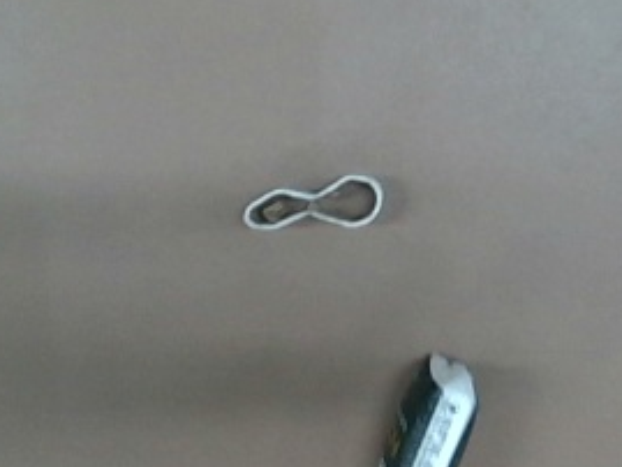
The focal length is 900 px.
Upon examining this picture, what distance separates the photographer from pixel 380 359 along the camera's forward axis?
0.484m

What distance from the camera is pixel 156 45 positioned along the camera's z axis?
477 mm

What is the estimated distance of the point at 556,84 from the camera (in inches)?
17.63

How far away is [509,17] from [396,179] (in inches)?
3.91

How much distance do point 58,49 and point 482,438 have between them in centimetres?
30.4

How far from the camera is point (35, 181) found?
0.498 m

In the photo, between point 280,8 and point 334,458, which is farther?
point 334,458

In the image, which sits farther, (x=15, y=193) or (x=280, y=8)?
(x=15, y=193)

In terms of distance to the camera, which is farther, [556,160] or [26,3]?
[26,3]

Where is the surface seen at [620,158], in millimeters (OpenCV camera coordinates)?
(159, -39, 448)

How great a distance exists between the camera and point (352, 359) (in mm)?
487

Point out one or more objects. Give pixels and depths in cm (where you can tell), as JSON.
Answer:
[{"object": "box", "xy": [428, 442], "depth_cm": 42.1}, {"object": "rubber band", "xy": [317, 206]}]

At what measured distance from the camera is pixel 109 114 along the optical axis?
486 millimetres

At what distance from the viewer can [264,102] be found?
47.2 cm

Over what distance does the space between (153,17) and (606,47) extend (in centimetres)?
23.0

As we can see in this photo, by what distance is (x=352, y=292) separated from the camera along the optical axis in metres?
0.481

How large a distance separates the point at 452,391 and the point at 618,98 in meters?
0.171

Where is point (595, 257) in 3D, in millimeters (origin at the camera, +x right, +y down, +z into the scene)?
(150, 13, 458)
